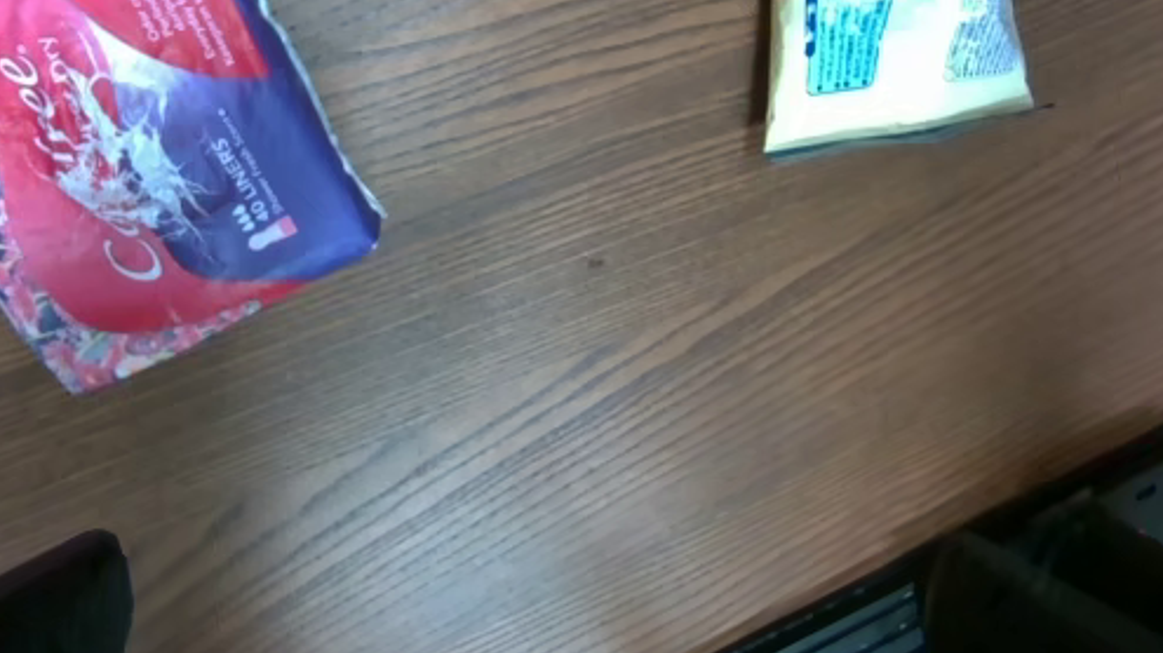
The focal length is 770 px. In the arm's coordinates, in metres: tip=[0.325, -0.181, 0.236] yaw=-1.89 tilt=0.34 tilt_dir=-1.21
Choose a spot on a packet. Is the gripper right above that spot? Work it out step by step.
Packet: at (85, 102)
Spot straight below the gripper: (360, 249)
Error right in the image ≈ -0.086 m
Error up in the image ≈ 0.058 m
Image right, in the arm's axes = (cos(yaw), sin(yaw)) = (cos(-1.89), sin(-1.89)) = (-0.314, -0.949)
Image up, in the arm's axes = (-sin(yaw), cos(yaw)) = (0.949, -0.314)
Move = error right · image right + error up · image up = -0.086 · (-0.314, -0.949) + 0.058 · (0.949, -0.314) = (0.082, 0.063) m
Target = tip + move = (0.325, -0.181) + (0.082, 0.063) = (0.407, -0.118) m
Length of the move = √(0.082² + 0.063²) = 0.103 m
Lined up (within 0.02 m)? 0.103 ≥ 0.02, so no
